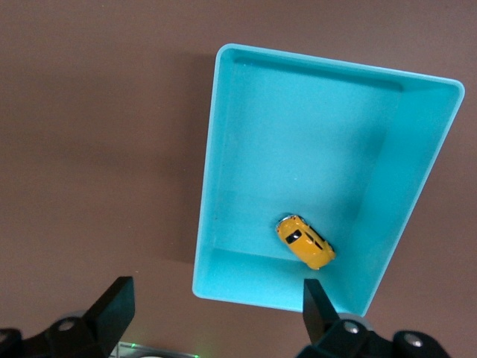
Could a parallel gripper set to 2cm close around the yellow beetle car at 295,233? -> no
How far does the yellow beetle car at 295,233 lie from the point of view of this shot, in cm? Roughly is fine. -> The depth is 42cm.
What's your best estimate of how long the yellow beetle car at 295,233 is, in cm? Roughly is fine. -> I'd guess 10cm.
